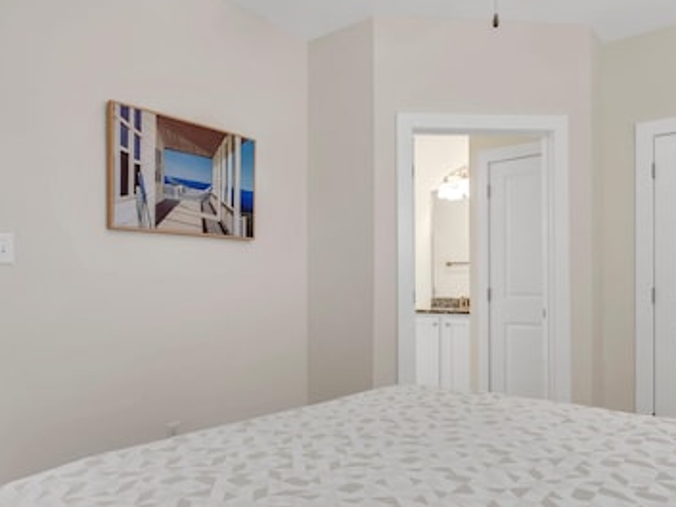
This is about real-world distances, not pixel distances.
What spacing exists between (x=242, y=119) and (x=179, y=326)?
3.77ft

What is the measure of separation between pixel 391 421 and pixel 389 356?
4.95 feet

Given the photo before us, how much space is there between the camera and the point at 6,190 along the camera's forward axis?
201 cm

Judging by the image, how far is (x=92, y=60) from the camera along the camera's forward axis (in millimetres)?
2302

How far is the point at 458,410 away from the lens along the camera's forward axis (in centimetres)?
161

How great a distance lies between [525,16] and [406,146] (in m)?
0.94

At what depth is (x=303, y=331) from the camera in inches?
128

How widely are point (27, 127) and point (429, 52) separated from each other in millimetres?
2054

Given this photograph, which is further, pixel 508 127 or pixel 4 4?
pixel 508 127

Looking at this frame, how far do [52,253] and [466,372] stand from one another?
3.40 meters

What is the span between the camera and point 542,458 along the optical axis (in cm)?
116

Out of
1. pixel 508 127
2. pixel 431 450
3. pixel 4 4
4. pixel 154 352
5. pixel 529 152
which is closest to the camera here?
pixel 431 450

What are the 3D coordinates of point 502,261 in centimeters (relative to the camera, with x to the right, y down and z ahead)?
(116, 6, 385)

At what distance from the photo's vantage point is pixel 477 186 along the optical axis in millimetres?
4000

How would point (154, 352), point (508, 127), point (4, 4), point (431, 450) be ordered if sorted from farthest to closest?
1. point (508, 127)
2. point (154, 352)
3. point (4, 4)
4. point (431, 450)

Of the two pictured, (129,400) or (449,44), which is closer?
(129,400)

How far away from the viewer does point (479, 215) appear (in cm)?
397

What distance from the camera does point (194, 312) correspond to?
8.72 ft

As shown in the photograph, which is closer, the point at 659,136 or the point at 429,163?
the point at 659,136

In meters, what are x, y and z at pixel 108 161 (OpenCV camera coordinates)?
(-0.97, -0.38, 2.31)

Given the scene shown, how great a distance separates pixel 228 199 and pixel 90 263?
797 mm

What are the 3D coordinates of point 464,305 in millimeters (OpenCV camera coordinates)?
(1207, 508, 5206)

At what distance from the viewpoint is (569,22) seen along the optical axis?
10.1 ft
